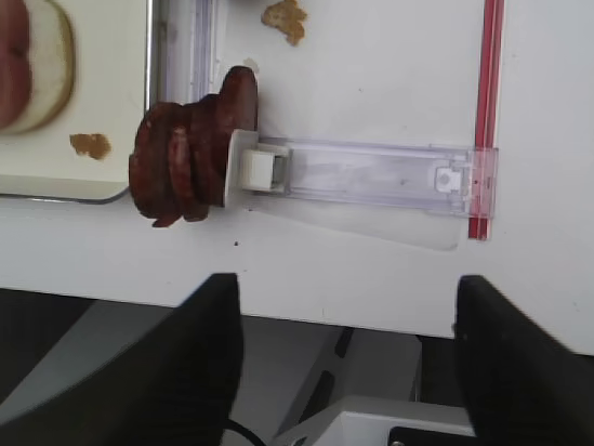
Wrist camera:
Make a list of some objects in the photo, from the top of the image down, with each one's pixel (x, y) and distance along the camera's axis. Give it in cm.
- red sausage slice: [236, 106], 25.4 cm
- brown crumb: [96, 146], 31.6 cm
- red sausage slice: [179, 147], 25.2 cm
- red sausage slice: [208, 183], 25.9 cm
- red sausage slice: [153, 194], 24.8 cm

